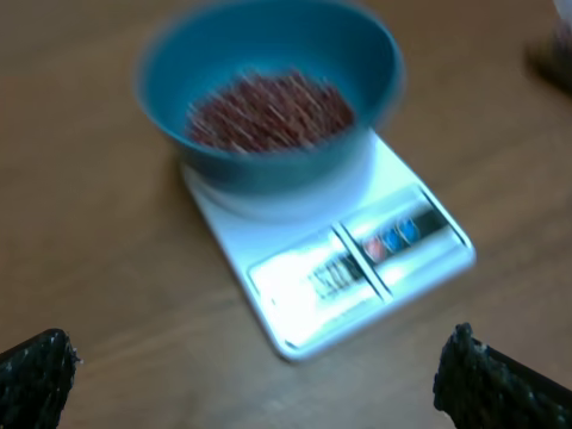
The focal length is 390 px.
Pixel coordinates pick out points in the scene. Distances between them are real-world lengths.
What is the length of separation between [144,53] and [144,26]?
2.13 inches

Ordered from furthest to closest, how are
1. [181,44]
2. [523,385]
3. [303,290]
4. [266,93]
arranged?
[266,93] → [181,44] → [303,290] → [523,385]

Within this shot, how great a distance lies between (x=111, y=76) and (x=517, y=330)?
1.418 ft

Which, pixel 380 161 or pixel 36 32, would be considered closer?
pixel 380 161

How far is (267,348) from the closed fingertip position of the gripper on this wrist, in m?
0.164

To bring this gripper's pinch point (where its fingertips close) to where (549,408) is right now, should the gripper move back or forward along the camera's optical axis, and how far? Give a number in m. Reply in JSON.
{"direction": "back", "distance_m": 0.030}

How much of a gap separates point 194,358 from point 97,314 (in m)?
0.079

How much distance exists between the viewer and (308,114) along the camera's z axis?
0.290 metres

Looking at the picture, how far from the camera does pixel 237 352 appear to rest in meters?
0.249

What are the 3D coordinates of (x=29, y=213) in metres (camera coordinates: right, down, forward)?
(-0.215, -0.001, 0.310)

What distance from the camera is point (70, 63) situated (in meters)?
0.422

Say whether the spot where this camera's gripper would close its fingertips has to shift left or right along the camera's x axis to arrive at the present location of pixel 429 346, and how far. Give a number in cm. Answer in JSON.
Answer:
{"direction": "right", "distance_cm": 9.8}

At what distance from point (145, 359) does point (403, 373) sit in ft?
0.537

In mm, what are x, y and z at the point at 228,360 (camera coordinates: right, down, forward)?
(-37, 94, 246)

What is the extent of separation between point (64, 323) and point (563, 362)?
32.4 centimetres

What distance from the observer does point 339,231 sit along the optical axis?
27.2cm

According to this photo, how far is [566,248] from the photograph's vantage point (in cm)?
28.7

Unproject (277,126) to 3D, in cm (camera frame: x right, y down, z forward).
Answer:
(-0.7, -6.3, 28.0)

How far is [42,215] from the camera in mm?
309

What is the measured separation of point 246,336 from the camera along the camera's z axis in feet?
0.834

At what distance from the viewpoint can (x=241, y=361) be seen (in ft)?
0.806

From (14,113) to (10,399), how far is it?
1.339 feet

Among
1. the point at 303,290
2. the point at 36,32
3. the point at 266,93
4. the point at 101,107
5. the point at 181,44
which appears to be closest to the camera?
the point at 303,290

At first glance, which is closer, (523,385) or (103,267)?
(523,385)

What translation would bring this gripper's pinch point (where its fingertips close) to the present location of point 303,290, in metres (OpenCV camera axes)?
(0.017, 0.015, 0.158)

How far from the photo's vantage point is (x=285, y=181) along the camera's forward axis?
0.765ft

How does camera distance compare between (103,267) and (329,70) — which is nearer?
(103,267)
